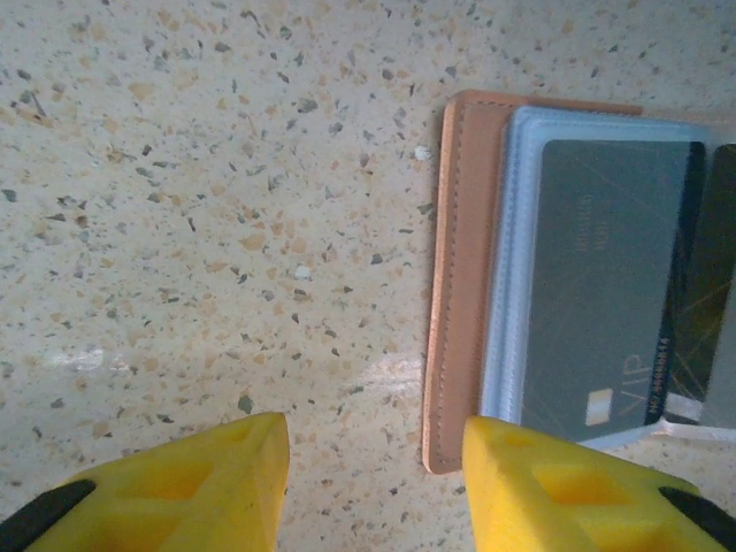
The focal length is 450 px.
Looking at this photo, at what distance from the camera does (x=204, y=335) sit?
0.345 feet

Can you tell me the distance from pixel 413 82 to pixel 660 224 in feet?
0.26

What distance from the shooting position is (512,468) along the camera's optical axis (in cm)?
6.7

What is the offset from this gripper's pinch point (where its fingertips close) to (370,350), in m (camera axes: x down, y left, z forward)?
(-0.015, 0.001, 0.025)

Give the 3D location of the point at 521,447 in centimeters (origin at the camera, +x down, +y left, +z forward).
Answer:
(2.9, -2.6, 7.4)

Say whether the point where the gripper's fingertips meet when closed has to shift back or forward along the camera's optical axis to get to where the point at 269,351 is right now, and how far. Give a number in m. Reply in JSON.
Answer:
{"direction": "forward", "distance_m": 0.017}

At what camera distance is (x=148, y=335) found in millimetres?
102

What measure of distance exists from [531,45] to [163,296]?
10.9cm

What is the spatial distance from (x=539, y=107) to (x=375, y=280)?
0.205ft

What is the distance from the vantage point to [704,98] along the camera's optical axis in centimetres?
13.2

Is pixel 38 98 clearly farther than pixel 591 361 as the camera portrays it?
No

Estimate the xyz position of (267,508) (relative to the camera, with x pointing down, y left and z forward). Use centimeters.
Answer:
(4.1, 1.8, 7.9)

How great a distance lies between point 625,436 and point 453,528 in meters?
0.06

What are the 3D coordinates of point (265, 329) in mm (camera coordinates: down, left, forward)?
(13, 25, 109)

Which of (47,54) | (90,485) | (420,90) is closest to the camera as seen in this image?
(90,485)

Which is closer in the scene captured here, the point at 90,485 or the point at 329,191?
the point at 90,485

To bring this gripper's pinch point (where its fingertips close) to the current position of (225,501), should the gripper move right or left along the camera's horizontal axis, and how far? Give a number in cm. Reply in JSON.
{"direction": "left", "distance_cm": 2.0}

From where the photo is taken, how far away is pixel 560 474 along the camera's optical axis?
0.07 m

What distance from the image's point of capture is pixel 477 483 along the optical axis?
0.08 m

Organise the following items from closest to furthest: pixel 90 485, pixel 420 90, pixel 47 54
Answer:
pixel 90 485
pixel 47 54
pixel 420 90

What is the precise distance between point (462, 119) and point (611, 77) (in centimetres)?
4.7

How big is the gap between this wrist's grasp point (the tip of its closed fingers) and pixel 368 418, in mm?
30

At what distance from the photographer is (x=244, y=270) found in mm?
104

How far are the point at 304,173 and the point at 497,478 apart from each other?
0.07 meters

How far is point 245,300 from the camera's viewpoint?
10.6 centimetres

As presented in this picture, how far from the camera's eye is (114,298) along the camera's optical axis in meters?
0.10
